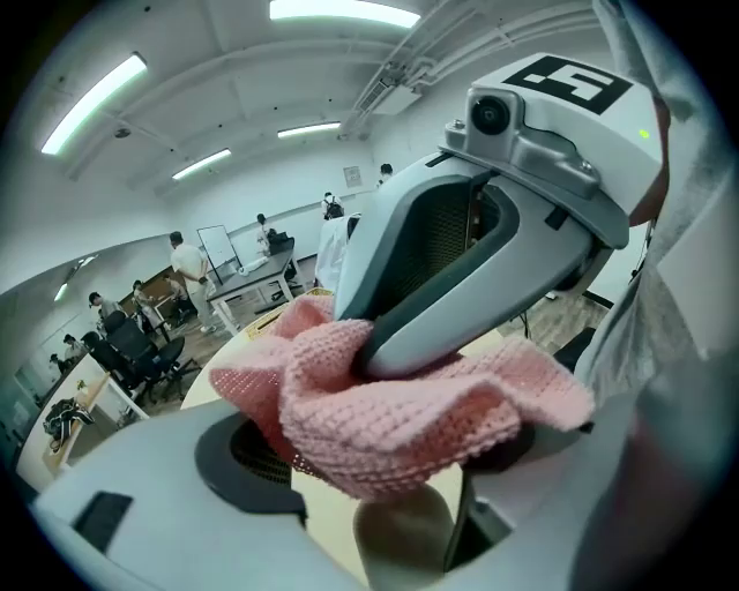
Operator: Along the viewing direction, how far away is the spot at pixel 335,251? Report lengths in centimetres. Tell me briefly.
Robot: The spot at pixel 335,251 sits about 97cm away.
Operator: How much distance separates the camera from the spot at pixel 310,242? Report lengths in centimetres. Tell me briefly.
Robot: Approximately 474cm.
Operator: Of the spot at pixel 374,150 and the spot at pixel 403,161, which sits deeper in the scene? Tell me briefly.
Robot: The spot at pixel 374,150, I'd say.
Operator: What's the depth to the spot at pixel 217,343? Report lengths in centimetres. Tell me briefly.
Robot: Depth: 205cm.
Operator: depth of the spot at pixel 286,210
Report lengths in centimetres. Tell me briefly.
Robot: Estimated at 412cm.
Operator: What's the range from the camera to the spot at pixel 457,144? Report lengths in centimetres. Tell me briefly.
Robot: 8cm from the camera.
